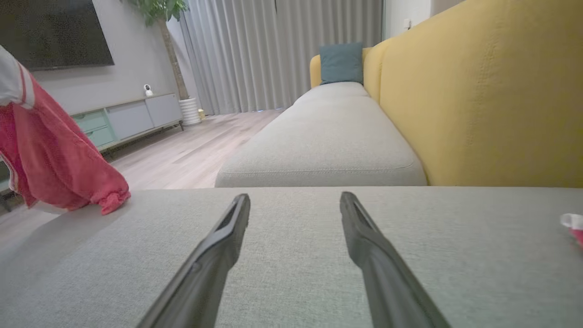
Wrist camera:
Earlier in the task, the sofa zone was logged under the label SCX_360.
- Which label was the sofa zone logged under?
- The sofa zone was logged under SCX_360.
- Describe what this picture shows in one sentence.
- A two-fingered gripper is over a grey sofa seat in a living room, with a yellow backrest on the right, a red piece of fabric on the left, and grey curtains at the back.
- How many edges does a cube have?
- A cube has 12 edges.
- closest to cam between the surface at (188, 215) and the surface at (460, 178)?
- The surface at (188, 215)
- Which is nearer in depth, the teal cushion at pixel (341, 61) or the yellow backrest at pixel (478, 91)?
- The yellow backrest
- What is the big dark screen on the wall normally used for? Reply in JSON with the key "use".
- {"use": "watching shows and videos"}
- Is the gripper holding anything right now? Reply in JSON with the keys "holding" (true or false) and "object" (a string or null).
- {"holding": false, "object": null}
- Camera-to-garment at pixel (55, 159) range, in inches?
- 14.5 inches
